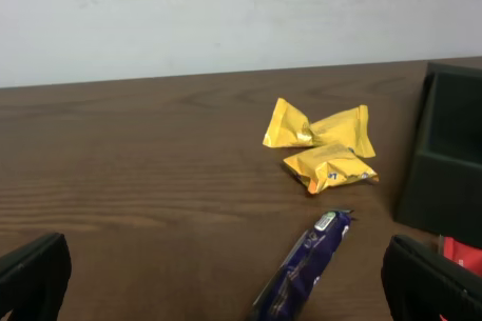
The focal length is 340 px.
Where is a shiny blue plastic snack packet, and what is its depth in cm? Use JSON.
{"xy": [280, 301], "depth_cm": 21.4}
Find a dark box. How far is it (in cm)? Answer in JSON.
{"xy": [479, 199], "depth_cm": 24.4}
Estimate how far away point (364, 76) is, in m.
0.56
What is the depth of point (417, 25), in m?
0.58
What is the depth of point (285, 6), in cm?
55.8
